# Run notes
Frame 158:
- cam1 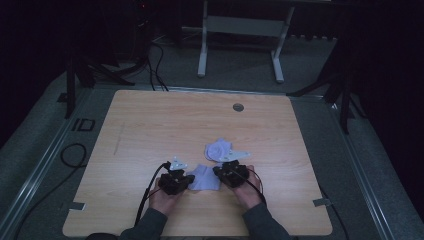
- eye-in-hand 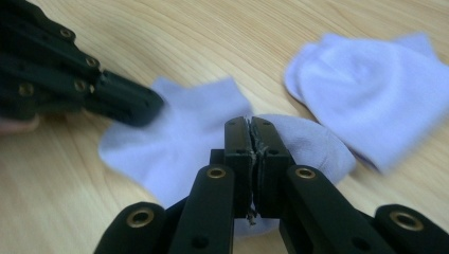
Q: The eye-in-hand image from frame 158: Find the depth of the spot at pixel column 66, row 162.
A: Its depth is about 15.3 centimetres.
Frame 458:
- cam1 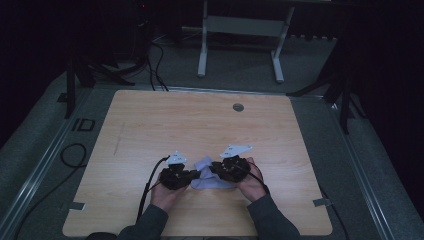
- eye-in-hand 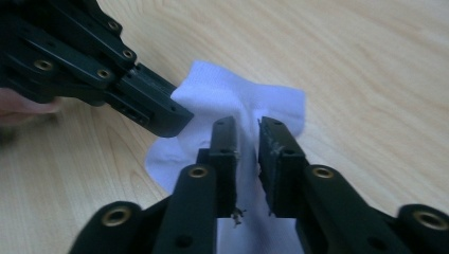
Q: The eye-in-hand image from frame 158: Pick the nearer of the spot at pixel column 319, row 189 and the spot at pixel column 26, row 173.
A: The spot at pixel column 319, row 189 is in front.
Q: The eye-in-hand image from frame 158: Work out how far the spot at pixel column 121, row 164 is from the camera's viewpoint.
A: Looks like 14.4 centimetres.
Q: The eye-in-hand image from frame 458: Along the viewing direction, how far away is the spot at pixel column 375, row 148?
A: Close to 16.3 centimetres.
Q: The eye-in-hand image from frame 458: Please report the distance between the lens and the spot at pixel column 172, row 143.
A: Its depth is about 15.9 centimetres.
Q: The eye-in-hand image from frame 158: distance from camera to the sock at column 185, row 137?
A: Approximately 15.0 centimetres.
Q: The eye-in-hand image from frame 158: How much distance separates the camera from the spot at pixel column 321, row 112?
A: Around 14.2 centimetres.
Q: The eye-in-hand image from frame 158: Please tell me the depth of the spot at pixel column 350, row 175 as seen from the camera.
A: 13.7 centimetres.
